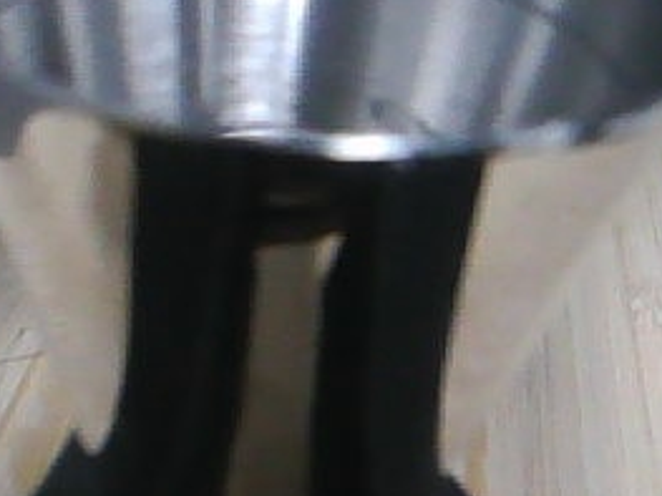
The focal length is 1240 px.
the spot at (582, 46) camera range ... 4.0 in.
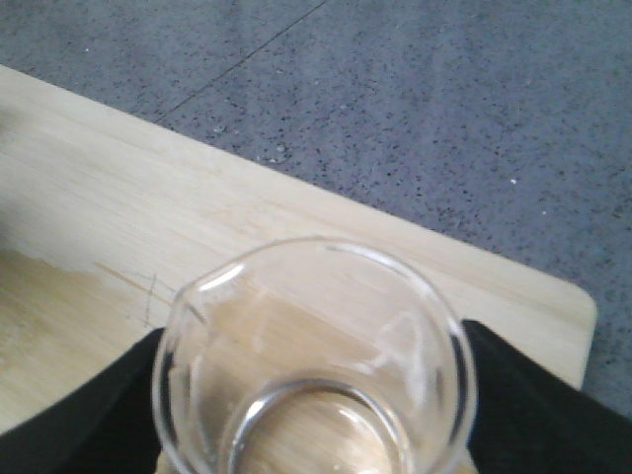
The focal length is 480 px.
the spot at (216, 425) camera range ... 4.9 in.
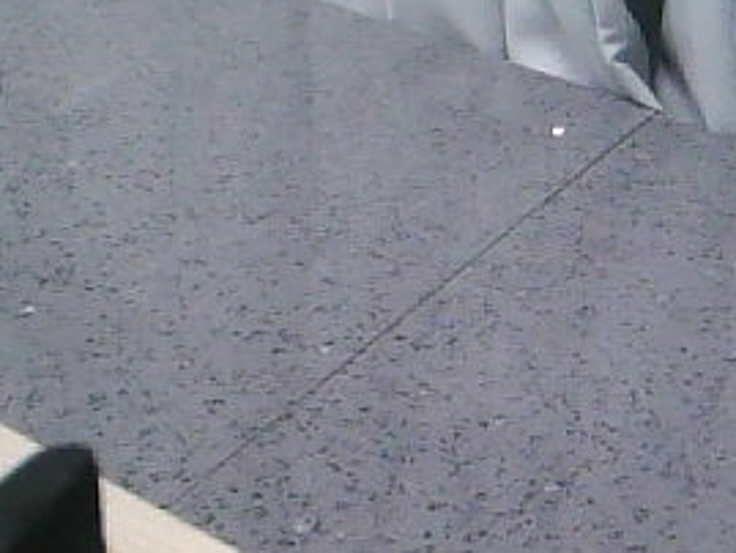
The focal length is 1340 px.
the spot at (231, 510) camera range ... 14.3 in.
